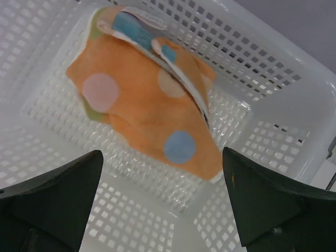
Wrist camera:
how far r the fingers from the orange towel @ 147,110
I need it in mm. approx. 110 mm
